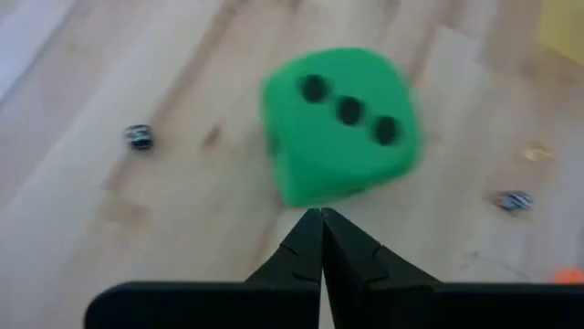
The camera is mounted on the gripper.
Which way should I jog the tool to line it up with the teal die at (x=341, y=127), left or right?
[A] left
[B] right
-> [B] right
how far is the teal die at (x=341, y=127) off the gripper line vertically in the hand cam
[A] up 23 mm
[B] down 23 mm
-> [A] up 23 mm
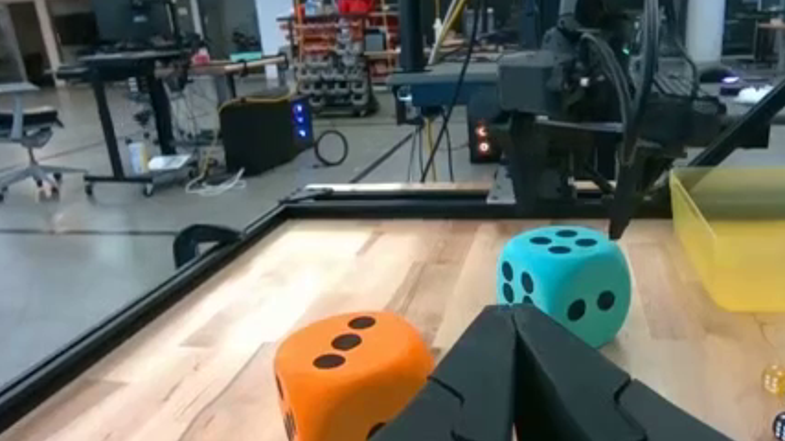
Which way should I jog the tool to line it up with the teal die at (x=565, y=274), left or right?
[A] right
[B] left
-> [A] right
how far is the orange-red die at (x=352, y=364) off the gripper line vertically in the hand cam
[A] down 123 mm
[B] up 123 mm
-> [A] down 123 mm
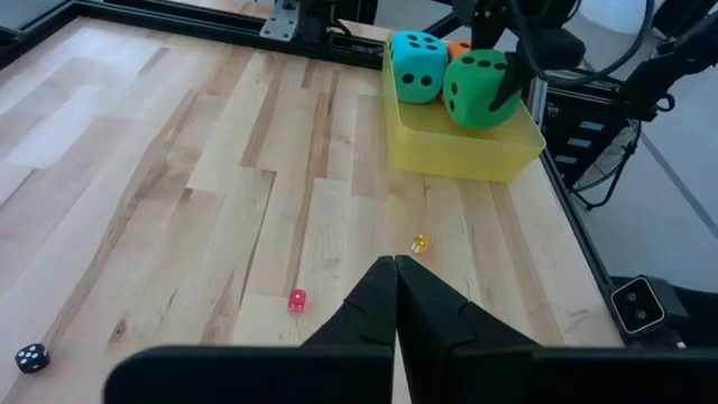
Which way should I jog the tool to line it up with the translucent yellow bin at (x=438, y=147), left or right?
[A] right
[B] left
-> [A] right
